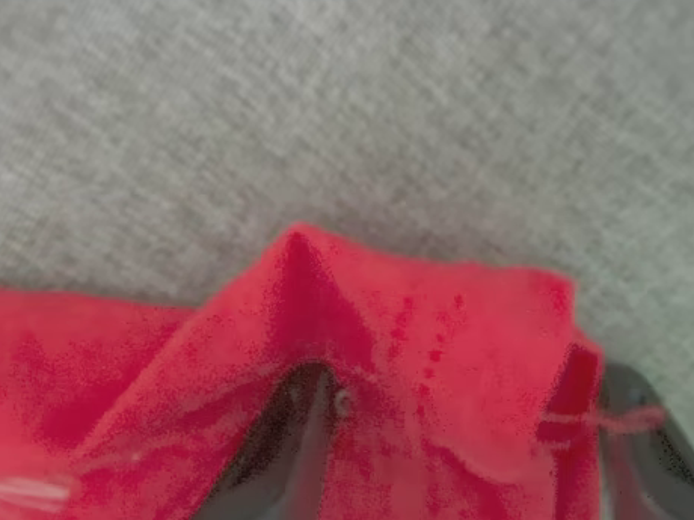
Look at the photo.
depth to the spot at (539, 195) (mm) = 88
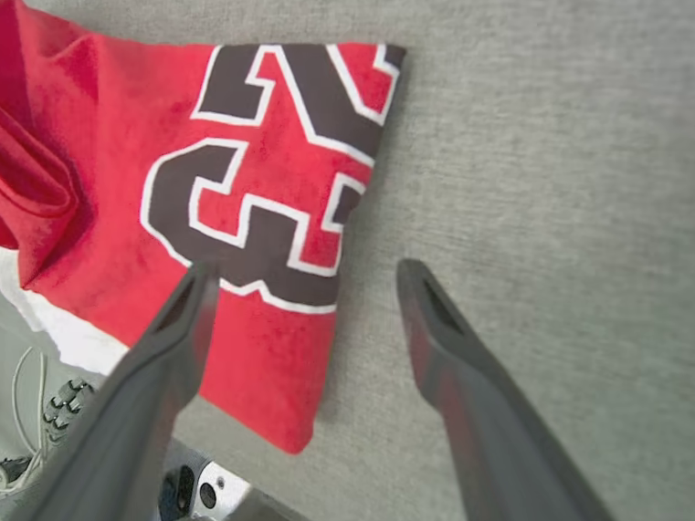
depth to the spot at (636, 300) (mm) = 121
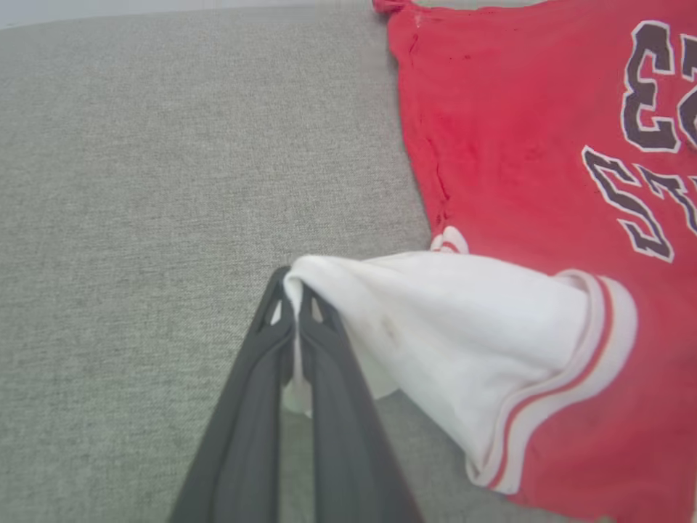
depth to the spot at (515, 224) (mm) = 185
